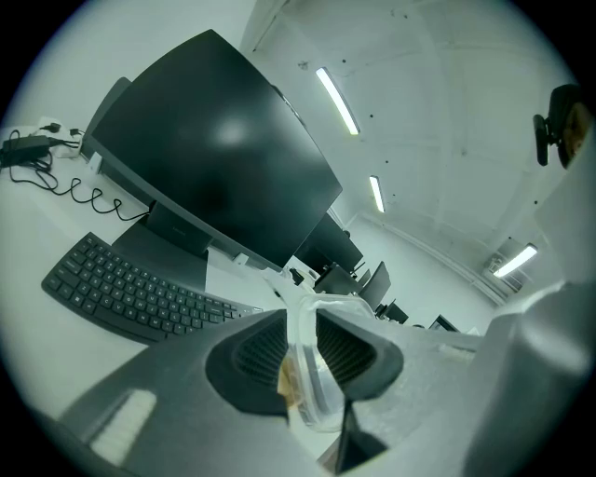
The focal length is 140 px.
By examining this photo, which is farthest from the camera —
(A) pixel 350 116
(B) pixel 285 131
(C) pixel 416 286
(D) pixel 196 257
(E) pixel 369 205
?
(E) pixel 369 205

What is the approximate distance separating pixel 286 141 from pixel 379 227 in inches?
157.82

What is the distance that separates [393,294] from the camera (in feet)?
9.191

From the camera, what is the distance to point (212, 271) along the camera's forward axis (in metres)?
0.344

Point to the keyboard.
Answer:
[141, 293]

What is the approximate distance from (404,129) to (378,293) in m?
2.446

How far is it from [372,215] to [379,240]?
79.1cm

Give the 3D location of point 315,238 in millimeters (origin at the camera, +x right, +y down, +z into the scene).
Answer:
(103, -10, 911)

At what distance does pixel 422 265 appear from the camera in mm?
2773

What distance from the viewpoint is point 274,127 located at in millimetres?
235

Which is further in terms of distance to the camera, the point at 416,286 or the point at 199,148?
the point at 416,286

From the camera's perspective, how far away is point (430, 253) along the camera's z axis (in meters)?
2.774

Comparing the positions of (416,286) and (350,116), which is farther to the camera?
(416,286)

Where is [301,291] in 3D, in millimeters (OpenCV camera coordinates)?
(6, 190, 500)

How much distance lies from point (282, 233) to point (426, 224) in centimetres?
391.5

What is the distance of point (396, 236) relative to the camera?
331.5 cm

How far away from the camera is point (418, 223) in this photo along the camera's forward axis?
2.880m

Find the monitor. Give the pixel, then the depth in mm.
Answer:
[215, 159], 208 mm

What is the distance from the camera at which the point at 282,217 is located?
1.080ft
